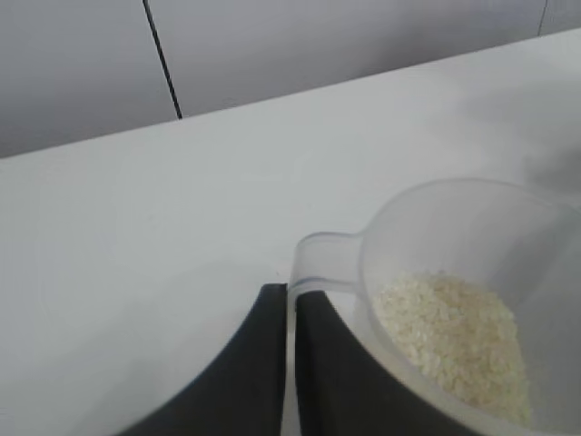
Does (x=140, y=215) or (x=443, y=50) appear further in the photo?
(x=443, y=50)

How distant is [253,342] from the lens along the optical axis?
0.295 feet

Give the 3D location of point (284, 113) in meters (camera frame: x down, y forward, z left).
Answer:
(-0.079, 0.388, 0.011)

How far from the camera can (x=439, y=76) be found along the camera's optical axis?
405 mm

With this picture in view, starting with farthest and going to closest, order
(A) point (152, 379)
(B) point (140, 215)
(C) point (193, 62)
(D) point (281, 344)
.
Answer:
(C) point (193, 62) > (B) point (140, 215) > (A) point (152, 379) > (D) point (281, 344)

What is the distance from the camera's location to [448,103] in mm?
375

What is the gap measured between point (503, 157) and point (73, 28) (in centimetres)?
34.3

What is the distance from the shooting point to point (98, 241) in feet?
0.98

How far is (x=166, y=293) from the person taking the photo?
10.32 inches

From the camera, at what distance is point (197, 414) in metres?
0.07

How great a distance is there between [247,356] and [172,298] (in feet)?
0.61

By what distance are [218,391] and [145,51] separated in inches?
15.35

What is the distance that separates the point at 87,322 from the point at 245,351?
19.8 centimetres

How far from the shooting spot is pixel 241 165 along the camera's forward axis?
343 millimetres

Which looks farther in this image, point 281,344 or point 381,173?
point 381,173

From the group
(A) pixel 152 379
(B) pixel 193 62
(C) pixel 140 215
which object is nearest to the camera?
(A) pixel 152 379

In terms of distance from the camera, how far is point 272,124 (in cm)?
37.8

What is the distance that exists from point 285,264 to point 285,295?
6.30 inches

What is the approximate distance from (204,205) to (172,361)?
11.3 cm

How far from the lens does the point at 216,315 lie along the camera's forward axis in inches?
9.79

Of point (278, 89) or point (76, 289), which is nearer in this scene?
point (76, 289)

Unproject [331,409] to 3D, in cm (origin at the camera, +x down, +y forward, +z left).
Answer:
(2.9, 6.8, -0.5)

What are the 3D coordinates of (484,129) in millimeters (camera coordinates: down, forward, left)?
(-58, 345, -136)
